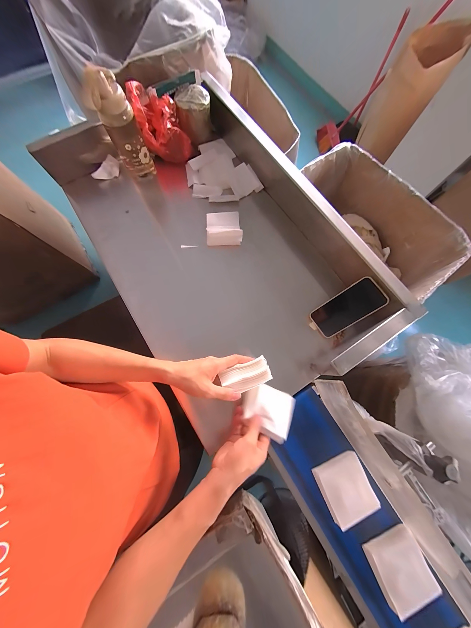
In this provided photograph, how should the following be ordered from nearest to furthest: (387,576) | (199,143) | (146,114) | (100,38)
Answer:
(387,576) < (146,114) < (199,143) < (100,38)

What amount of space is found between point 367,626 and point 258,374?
0.510 metres

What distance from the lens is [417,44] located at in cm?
104.0

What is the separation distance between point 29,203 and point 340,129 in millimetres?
2177

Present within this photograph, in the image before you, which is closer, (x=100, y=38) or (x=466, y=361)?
(x=466, y=361)

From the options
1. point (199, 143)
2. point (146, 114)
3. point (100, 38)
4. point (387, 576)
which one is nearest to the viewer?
point (387, 576)

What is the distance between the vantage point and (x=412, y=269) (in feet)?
2.787

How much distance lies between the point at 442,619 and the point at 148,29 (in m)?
1.532

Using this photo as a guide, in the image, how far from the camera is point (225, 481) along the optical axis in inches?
12.76

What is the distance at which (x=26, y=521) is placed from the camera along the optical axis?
6.30 inches

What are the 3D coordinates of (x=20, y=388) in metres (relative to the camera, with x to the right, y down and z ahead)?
(-0.202, 0.070, 0.196)

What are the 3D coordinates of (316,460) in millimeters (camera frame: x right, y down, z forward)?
(171, 308, 438)

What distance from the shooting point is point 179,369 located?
1.183ft

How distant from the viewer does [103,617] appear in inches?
9.43

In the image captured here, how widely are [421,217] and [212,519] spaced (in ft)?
3.461

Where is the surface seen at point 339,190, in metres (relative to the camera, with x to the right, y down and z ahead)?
(0.438, -0.522, 0.876)

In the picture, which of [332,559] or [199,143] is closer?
[332,559]

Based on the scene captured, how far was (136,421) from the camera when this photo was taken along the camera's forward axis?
0.331 meters

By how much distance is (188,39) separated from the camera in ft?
1.910

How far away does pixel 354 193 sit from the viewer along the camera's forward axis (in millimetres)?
857

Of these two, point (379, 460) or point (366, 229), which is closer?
point (379, 460)

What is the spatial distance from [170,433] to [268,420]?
0.201 m

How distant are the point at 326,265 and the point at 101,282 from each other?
4.973 feet
